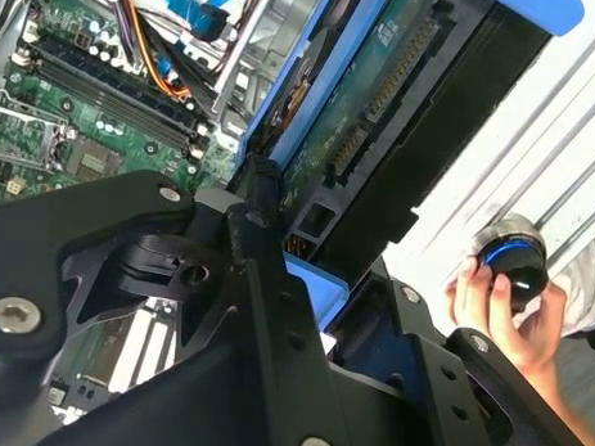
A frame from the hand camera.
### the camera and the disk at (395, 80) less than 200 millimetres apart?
yes

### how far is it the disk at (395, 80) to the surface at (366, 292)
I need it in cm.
5.3 centimetres

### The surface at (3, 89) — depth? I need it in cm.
39.9 centimetres

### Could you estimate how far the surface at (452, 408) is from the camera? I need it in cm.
8.7 centimetres

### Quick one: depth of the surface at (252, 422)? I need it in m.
0.067 metres

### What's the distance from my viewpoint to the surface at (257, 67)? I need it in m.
0.403 metres

